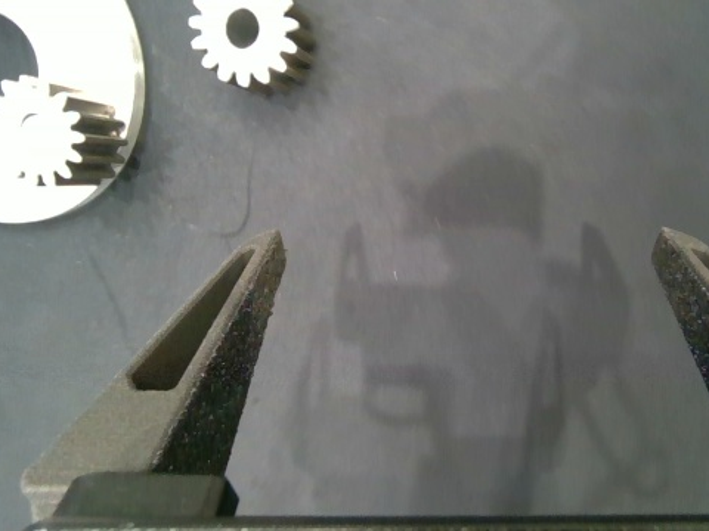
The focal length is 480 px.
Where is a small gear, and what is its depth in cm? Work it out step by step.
Pixel: (256, 37)
Edge pixels: (192, 45), (313, 45)
Size in pixels = 313 − 192 = 121 px
True size ≈ 4.7 cm
Distance from the camera = focal length × true size / size in pixels = 480 × 4.7 / 121 = 18.6 cm
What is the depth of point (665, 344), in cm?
21.4
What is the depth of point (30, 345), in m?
0.25
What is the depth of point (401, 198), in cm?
21.4
